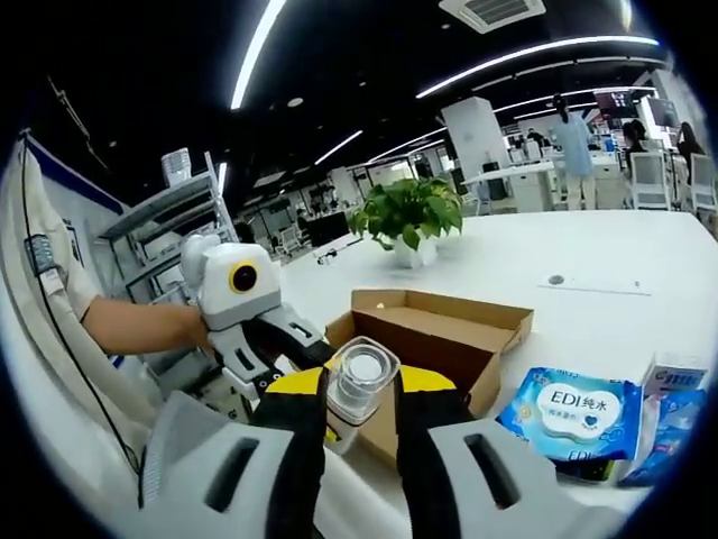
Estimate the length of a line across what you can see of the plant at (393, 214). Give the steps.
True size ~ 34.2 cm
Endpoints: (352, 214), (460, 214)
Size in pixels = 460 - 352 = 108 px
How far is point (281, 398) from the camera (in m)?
0.075
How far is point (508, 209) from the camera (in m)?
3.454
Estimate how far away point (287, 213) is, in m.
5.945
